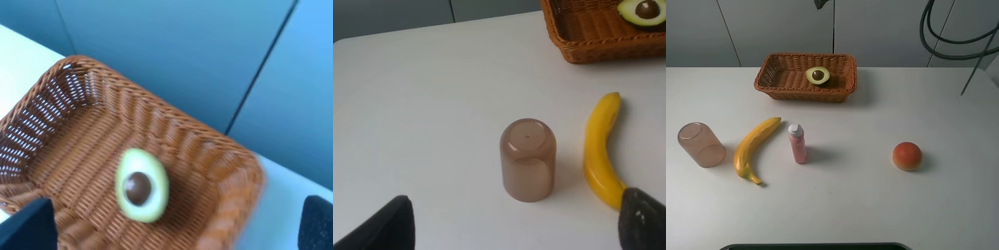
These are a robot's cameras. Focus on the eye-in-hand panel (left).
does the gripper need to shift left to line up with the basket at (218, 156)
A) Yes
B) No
B
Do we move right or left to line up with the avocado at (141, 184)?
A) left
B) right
A
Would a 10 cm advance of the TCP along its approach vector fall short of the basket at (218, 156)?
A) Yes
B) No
A
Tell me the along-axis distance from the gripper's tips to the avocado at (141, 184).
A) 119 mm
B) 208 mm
B
